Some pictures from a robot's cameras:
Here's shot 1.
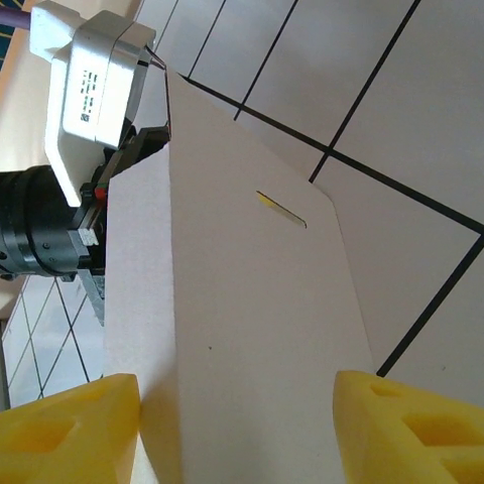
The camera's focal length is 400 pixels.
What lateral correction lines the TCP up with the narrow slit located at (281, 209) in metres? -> right by 0.021 m
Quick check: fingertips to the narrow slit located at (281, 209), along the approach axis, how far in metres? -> about 0.091 m
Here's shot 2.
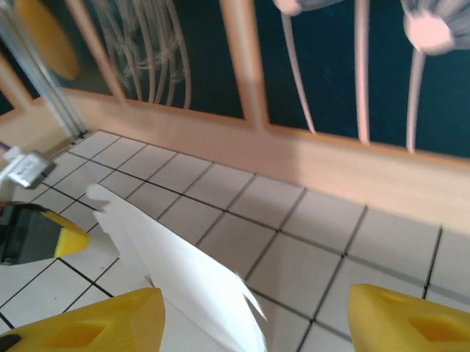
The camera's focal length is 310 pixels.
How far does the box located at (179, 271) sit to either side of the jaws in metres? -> left by 0.071 m
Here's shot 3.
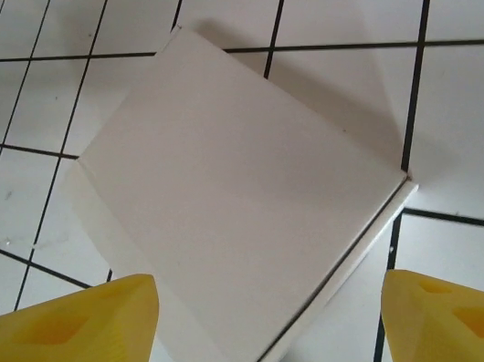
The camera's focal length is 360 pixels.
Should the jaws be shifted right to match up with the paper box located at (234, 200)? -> no
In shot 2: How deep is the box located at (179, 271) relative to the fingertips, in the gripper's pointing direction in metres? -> about 0.169 m
